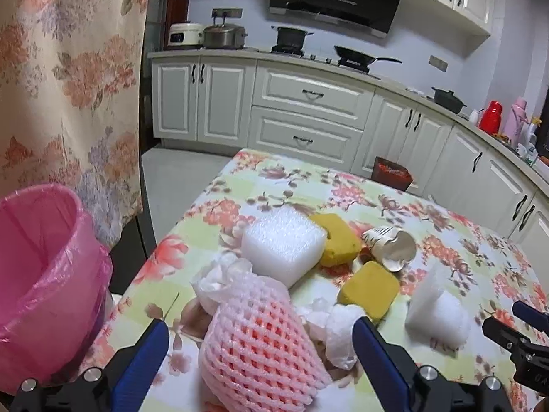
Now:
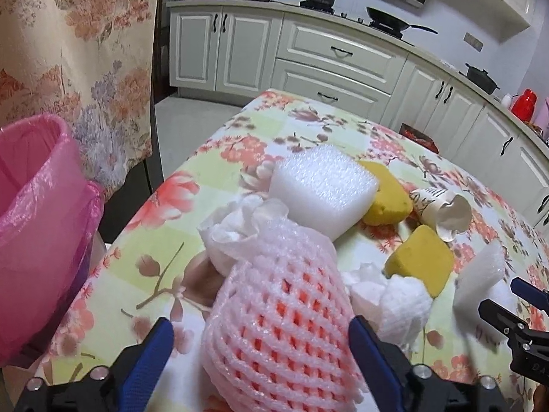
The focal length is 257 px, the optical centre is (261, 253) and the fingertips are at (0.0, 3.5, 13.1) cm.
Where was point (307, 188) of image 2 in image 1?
[267, 247]
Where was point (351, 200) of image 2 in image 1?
[301, 252]
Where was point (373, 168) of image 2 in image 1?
[324, 220]
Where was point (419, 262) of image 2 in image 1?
[363, 292]
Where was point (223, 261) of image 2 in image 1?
[210, 305]
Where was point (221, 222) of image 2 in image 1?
[206, 276]
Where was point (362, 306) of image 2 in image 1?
[314, 329]
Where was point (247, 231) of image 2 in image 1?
[225, 282]
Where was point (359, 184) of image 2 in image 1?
[309, 238]
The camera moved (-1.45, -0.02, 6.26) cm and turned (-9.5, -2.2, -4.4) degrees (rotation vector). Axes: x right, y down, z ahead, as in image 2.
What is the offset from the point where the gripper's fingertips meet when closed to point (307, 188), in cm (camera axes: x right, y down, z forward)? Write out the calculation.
Match in image 1: (267, 247)
Lens distortion: small
With the camera's turn undone = (267, 247) rotated by (9.5, 2.2, 4.4) degrees = (279, 205)
Parallax in x = 279 - 307 = -28 px
Pixels from centre = 279 - 261 = 18 px
Depth = (focal length * move right - pixels from centre * move ahead) / parallax = (257 * (-1.45) - 18 * 6.26) / (-28) = (-372.65 - 112.68) / (-28) = -485.33 / (-28) = 17.3 cm
Right of the camera ≈ 3.3 cm
Down from the camera ≈ -4.5 cm
Offset = (right, down, depth) - fingertips = (3.3, -4.5, 17.3) - (0.0, 3.5, 13.1) = (3.3, -8.0, 4.2) cm
Is that point where the fingertips would close? no
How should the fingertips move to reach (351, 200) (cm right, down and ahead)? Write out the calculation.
Match in image 1: (301, 252)
Lens distortion: too large to triangulate
Estimated depth ≈ 16.9 cm
Right of the camera ≈ 6.4 cm
Down from the camera ≈ -3.7 cm
Offset = (right, down, depth) - fingertips = (6.4, -3.7, 16.9) - (0.0, 3.5, 13.1) = (6.4, -7.2, 3.8) cm
Is that point where the fingertips would close? no
